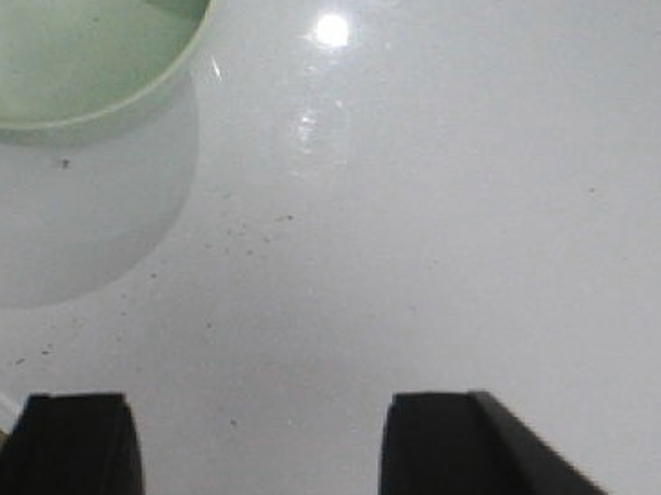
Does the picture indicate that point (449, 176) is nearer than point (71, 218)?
No

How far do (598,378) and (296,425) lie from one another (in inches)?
4.50

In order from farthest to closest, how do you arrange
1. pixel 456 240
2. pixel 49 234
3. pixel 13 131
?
1. pixel 456 240
2. pixel 49 234
3. pixel 13 131

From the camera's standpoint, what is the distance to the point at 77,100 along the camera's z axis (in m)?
0.350

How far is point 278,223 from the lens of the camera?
352 millimetres

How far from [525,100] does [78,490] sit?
0.323 meters

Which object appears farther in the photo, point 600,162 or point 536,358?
point 600,162

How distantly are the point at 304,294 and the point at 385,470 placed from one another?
233mm

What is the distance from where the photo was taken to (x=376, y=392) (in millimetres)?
336

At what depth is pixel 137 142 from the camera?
354 millimetres

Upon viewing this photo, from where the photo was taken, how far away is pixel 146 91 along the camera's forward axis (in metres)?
0.296

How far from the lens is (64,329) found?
328mm

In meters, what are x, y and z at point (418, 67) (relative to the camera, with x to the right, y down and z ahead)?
(0.037, -0.076, 0.383)

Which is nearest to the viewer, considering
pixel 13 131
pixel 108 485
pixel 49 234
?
pixel 108 485

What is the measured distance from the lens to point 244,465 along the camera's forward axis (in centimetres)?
32.1

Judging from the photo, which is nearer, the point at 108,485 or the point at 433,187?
the point at 108,485

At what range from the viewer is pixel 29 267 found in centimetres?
33.3

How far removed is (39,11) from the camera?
0.353 meters

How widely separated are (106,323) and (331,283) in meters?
0.087

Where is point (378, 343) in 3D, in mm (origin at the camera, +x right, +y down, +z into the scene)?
(18, 36, 342)

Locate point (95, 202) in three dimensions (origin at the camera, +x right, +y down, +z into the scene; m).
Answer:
(-0.092, -0.018, 0.344)

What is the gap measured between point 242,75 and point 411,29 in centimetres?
7.7

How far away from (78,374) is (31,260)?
0.049 metres
